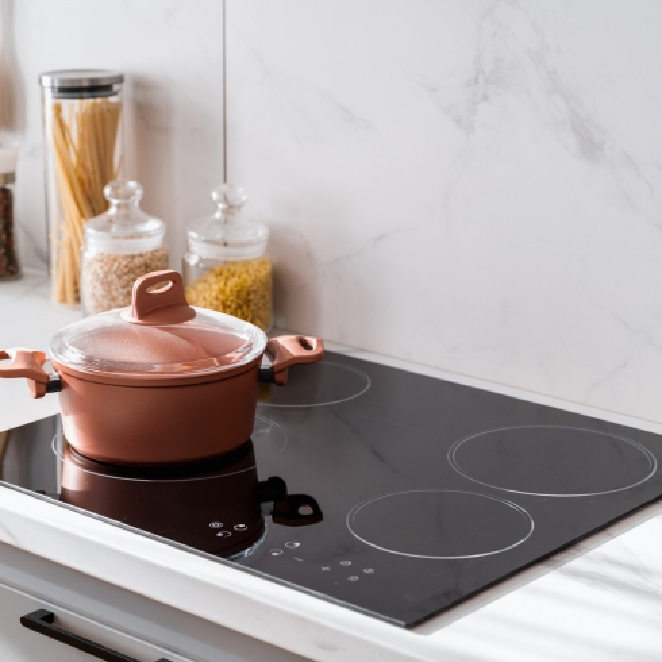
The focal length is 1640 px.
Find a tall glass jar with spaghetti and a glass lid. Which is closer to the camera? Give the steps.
Tall glass jar with spaghetti: at (77, 164), depth ≈ 201.8 cm
Glass lid: at (158, 337), depth ≈ 153.0 cm
Depths: 153.0 < 201.8
Answer: glass lid
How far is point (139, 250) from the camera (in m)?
1.908
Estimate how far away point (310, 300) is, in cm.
194.8
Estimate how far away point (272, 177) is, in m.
1.938
